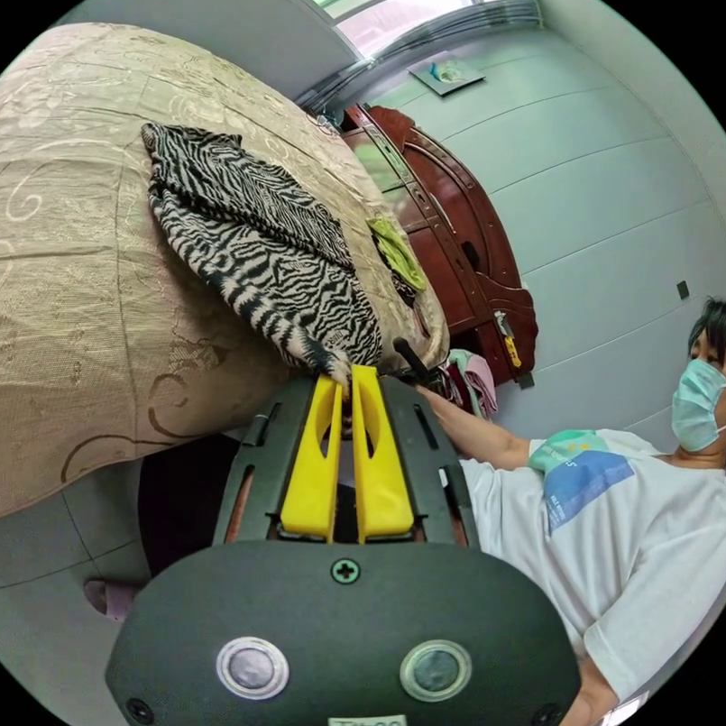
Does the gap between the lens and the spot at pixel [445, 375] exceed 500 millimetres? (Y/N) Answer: Y
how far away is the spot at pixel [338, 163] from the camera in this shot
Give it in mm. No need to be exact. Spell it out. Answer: one thousand three hundred eighty-five millimetres
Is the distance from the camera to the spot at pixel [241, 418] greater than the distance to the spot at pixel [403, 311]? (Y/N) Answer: N
